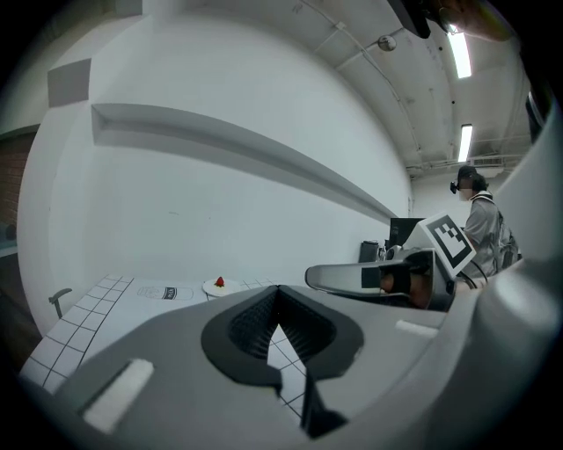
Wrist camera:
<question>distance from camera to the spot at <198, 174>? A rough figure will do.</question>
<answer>52 cm.</answer>
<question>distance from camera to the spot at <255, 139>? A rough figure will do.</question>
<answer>53 cm.</answer>
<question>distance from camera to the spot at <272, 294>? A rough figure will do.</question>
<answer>10 cm.</answer>
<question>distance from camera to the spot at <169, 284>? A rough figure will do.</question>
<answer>43 cm.</answer>
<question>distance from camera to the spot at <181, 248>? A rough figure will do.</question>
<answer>50 cm.</answer>
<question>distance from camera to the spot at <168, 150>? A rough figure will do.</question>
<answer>44 cm.</answer>
